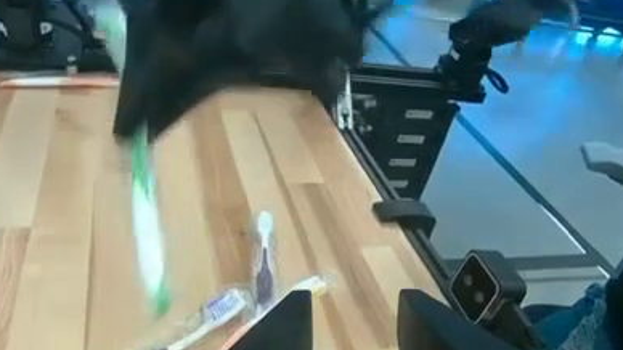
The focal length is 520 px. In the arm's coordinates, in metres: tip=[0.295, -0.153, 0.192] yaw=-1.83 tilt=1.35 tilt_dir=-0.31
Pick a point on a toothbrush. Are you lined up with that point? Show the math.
Toothbrush: at (223, 307)
Going straight down, the gripper lands: below the image
Offset right in the image ≈ -0.040 m
Offset up in the image ≈ 0.195 m
Image right, in the arm's axes = (cos(yaw), sin(yaw)) = (cos(-1.83), sin(-1.83)) = (-0.256, -0.967)
Image up, in the arm's axes = (-sin(yaw), cos(yaw)) = (0.967, -0.256)
Move = offset right × image right + offset up × image up = -0.040 × (-0.256, -0.967) + 0.195 × (0.967, -0.256) = (0.199, -0.011) m
New position = tip + move = (0.295, -0.153) + (0.199, -0.011) = (0.494, -0.164) m
Distance to move = √(0.199² + (-0.011)²) = 0.199 m
Lined up (within 0.02 m)? 0.199 ≥ 0.02, so no
